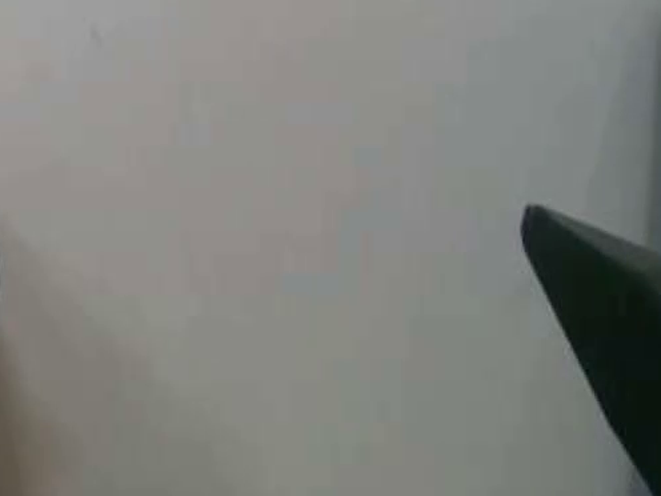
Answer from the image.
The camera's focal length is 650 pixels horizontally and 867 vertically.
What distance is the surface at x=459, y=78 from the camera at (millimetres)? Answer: I'd estimate 782 millimetres.
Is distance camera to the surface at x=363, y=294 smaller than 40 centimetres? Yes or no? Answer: no
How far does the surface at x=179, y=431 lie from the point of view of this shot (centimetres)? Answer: It's roughly 80.2 centimetres from the lens.
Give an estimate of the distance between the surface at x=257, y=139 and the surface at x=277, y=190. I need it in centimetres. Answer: Around 5.1 centimetres, point to point.
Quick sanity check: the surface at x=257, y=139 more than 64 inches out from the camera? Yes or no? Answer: no
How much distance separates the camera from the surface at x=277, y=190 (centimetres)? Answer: The camera is 76.5 centimetres from the surface at x=277, y=190.
